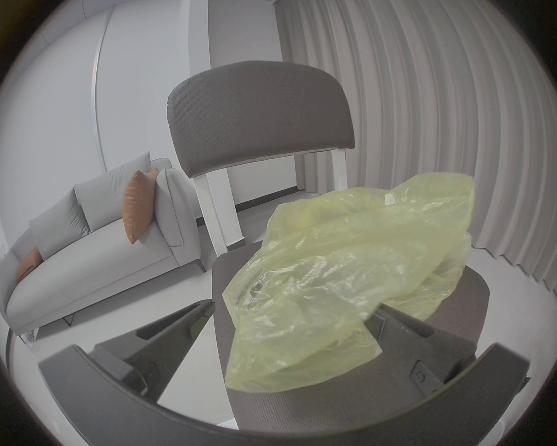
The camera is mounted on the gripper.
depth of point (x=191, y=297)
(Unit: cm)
70.6 cm

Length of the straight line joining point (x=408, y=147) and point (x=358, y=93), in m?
0.633 m

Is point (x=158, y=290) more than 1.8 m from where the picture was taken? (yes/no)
No

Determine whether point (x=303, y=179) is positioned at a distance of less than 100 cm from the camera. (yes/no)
No

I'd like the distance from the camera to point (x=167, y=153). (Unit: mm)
1079 mm

